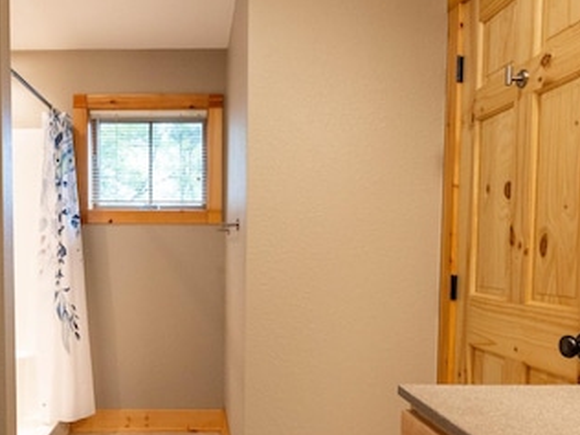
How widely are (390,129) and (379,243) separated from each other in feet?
1.40

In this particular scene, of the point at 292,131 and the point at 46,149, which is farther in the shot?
the point at 46,149

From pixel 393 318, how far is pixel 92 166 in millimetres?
2147

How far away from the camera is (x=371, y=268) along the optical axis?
2162mm

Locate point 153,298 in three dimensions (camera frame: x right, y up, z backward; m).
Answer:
(-0.87, -0.51, -3.30)

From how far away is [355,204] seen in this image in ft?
7.07

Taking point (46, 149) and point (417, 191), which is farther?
point (46, 149)

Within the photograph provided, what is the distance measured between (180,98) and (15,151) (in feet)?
3.58

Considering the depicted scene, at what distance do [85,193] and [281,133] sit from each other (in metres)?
1.71

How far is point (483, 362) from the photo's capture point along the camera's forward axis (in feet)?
6.28

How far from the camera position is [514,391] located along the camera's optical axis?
3.57 ft

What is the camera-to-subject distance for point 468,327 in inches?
78.9

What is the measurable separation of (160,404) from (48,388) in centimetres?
73

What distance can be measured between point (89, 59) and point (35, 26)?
446 mm

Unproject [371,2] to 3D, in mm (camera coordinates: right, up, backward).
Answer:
(271, 778, -2219)

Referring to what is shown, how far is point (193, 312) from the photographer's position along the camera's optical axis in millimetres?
3333

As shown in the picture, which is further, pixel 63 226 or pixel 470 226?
pixel 63 226

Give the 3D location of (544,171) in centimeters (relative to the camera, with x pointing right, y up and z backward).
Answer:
(65, 11, -164)

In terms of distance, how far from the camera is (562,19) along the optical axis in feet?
5.30

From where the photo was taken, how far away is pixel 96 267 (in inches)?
128

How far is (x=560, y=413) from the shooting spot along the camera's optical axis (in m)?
0.95
